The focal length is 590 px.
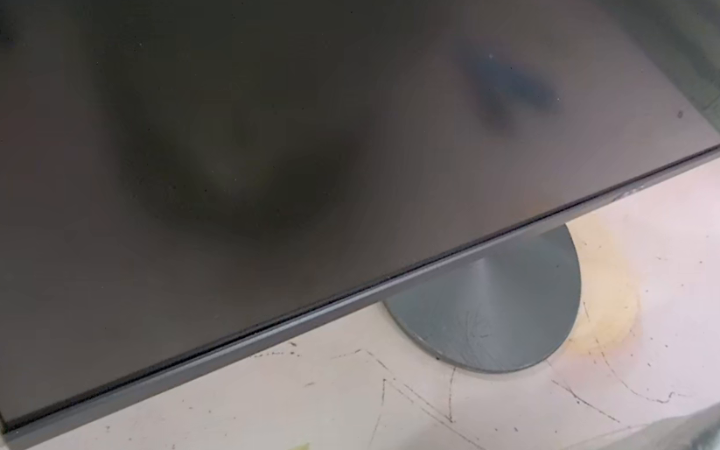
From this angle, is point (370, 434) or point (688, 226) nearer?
point (370, 434)

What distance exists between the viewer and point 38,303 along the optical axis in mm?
137

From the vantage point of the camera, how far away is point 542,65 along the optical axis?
15.1 cm

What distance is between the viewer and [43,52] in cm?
8.3

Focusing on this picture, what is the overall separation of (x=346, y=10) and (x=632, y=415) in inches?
18.08

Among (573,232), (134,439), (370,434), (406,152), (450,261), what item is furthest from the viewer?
(573,232)

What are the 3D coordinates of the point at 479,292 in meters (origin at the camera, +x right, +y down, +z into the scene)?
(0.099, 0.050, 0.469)

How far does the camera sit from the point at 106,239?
12.7 cm

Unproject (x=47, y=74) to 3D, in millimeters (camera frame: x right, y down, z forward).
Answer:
(-41, -19, 86)

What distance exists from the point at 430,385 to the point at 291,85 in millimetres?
360

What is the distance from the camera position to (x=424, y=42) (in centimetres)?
11.8

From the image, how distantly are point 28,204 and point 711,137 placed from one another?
357 millimetres

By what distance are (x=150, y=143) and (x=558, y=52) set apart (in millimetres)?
102

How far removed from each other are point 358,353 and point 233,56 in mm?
358

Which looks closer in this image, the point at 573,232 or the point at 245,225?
the point at 245,225

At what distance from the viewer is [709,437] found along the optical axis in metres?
0.161

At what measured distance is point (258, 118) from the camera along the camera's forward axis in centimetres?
11.5

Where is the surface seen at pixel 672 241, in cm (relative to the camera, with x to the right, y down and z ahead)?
(31.9, 1.5, 56.3)

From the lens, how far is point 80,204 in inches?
4.49

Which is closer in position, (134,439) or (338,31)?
(338,31)

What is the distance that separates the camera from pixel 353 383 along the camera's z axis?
0.425m

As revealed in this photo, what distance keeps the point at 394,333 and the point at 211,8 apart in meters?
0.380

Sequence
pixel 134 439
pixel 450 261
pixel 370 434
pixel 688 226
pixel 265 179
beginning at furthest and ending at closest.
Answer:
pixel 688 226
pixel 370 434
pixel 134 439
pixel 450 261
pixel 265 179
